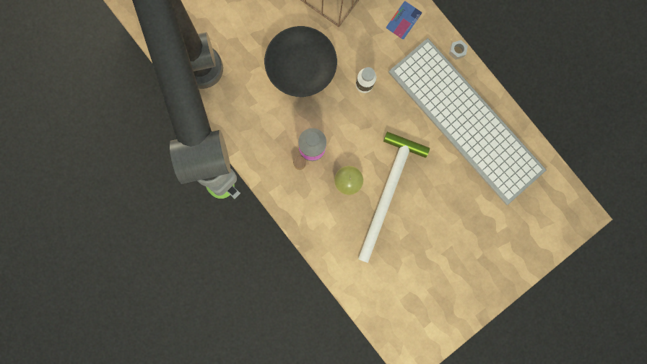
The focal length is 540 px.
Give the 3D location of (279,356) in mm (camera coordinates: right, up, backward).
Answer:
(-158, -620, -1918)

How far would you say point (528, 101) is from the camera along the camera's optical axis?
6.653ft

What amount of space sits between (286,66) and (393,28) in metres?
0.283

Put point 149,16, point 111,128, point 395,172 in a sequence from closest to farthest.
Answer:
point 149,16 → point 395,172 → point 111,128

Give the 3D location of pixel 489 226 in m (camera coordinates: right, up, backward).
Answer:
(0.401, -0.107, -1.305)

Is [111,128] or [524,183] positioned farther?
[111,128]

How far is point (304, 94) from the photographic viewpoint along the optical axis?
4.254 ft

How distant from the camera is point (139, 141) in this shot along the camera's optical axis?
6.482 feet

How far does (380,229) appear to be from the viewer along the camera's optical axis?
1279 millimetres

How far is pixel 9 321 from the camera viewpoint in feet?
6.251

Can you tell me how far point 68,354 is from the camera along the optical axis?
74.80 inches

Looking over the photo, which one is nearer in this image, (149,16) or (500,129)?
(149,16)

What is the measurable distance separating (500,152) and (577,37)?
104.1 centimetres

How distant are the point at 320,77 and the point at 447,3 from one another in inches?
38.35

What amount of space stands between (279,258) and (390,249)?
0.739 m

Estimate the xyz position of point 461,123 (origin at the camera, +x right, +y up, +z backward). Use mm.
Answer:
(334, 141, -1312)

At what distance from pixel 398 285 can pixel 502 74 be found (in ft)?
3.640

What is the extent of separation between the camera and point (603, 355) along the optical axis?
1.948 meters

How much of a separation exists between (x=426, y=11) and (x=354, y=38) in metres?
0.194

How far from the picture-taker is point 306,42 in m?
1.327

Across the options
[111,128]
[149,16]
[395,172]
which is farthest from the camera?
[111,128]

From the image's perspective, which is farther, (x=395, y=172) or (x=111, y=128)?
(x=111, y=128)

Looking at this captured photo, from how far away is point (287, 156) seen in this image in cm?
130.8
